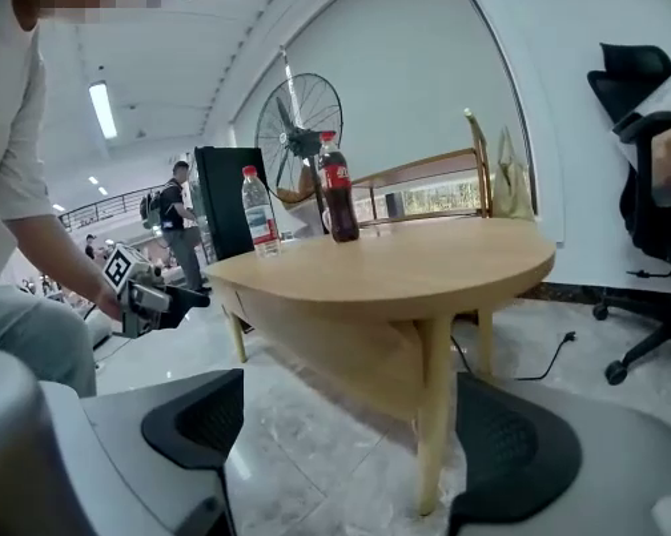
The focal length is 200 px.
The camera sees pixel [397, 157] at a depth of 1.213 m.
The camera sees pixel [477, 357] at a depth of 0.592 m.
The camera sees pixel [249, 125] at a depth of 2.412 m.
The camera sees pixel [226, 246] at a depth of 1.007 m.
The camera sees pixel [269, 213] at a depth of 0.470 m.
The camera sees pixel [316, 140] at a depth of 1.042 m.
